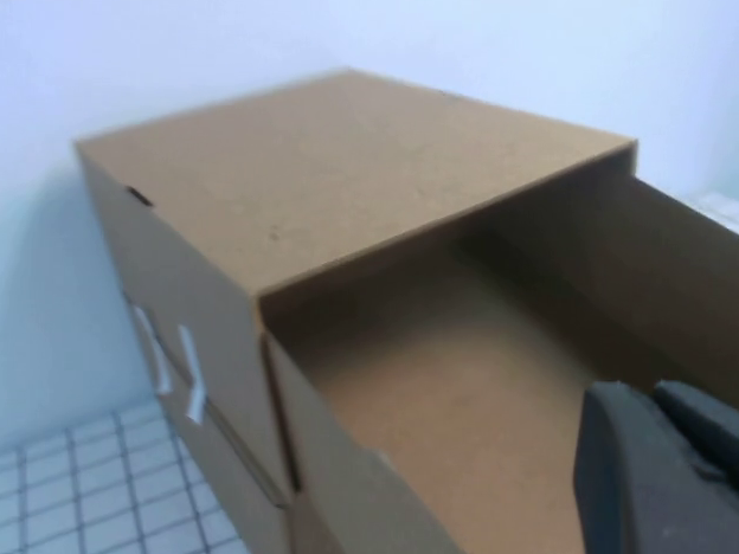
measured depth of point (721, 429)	0.10 metres.
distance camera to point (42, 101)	0.55 metres.
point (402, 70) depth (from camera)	0.66 metres.
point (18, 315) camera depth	0.64 metres.
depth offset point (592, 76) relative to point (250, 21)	0.18 metres.
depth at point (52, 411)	0.70 metres.
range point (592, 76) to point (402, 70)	0.23 metres.
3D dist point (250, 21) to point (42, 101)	0.17 metres.
